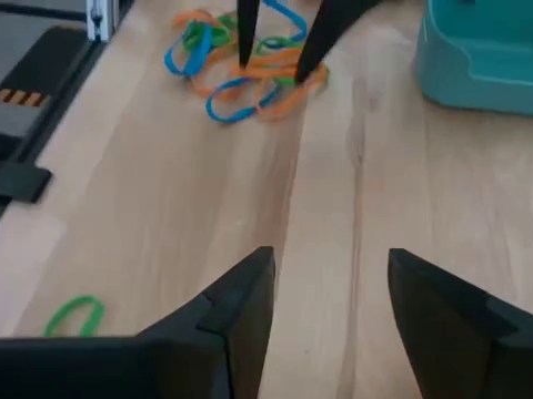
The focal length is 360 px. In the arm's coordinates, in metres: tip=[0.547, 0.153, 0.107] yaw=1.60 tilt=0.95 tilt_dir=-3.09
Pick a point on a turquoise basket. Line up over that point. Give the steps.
Turquoise basket: at (518, 55)
Spot straight below the gripper: (323, 342)
Offset right in the picture ≈ 0.181 m
Offset up in the picture ≈ 0.242 m
Picture right, in the arm's axes = (cos(yaw), sin(yaw)) = (cos(1.60), sin(1.60)) = (-0.029, 1.000)
Picture up, in the arm's axes = (-sin(yaw), cos(yaw)) = (-1.000, -0.029)
Move = offset right · picture right + offset up · picture up = 0.181 · (-0.029, 1.000) + 0.242 · (-1.000, -0.029) = (-0.247, 0.174) m
Goal = tip + move = (0.547, 0.153) + (-0.247, 0.174) = (0.300, 0.327) m
Distance to move = √((-0.247)² + 0.174²) = 0.302 m
Lined up already (within 0.02 m)? 0.302 ≥ 0.02, so no
